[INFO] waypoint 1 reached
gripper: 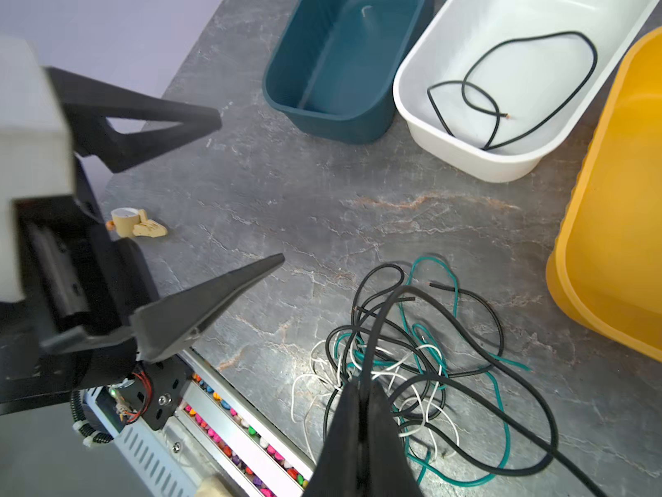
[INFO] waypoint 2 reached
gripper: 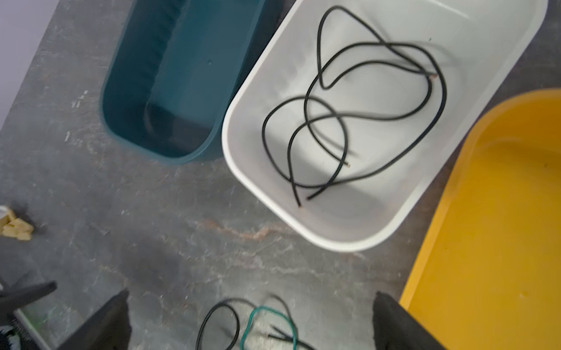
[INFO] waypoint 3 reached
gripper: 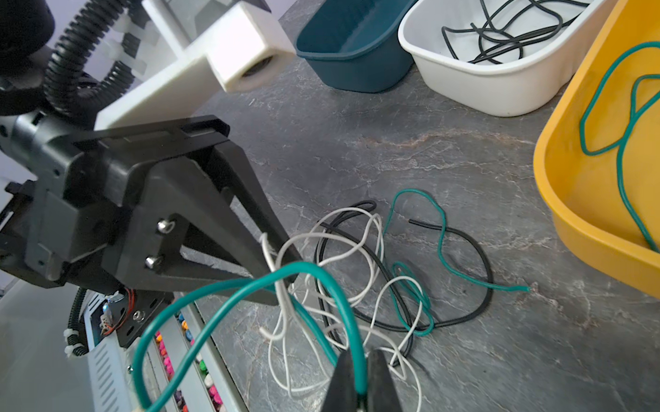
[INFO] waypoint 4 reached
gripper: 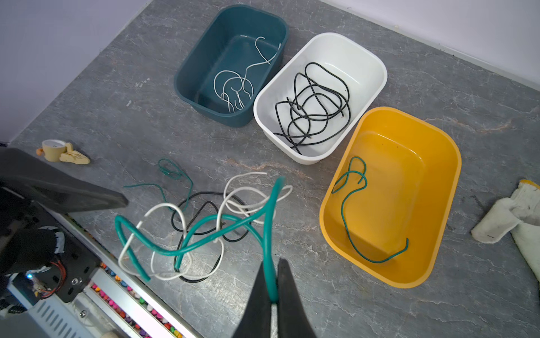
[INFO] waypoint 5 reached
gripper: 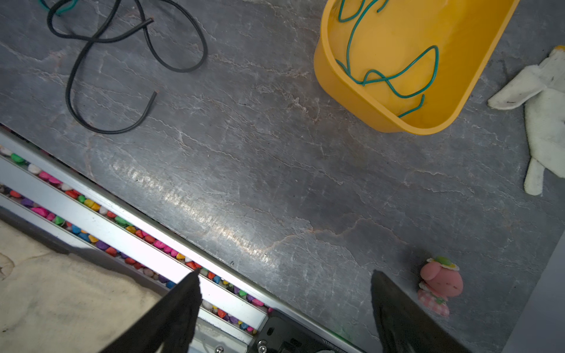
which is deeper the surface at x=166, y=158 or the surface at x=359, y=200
The surface at x=359, y=200.
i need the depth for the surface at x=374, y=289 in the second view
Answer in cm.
27.1 centimetres.
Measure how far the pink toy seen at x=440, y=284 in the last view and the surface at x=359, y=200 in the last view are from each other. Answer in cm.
13.1 centimetres.
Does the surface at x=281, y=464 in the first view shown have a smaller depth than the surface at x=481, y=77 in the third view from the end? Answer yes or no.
No.
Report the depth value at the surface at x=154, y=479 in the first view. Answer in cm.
34.3 centimetres.
